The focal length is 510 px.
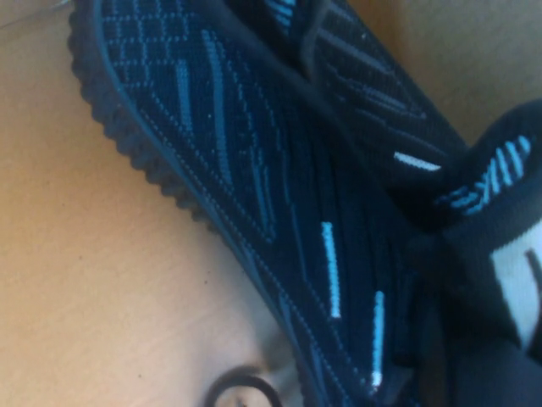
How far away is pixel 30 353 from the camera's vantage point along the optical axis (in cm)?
20.4

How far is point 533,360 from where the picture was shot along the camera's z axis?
83 millimetres

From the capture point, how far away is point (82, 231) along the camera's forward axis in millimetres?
210

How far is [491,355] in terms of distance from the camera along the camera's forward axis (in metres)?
0.083

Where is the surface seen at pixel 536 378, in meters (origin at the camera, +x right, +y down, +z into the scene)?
(0.042, 0.026, 0.080)

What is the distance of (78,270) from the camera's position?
0.209 meters

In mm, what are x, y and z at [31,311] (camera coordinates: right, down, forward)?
(-93, 41, 206)

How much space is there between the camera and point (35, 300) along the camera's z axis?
206 mm

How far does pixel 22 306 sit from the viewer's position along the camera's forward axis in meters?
0.206

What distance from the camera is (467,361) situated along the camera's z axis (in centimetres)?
8.0

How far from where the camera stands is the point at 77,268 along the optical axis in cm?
20.9
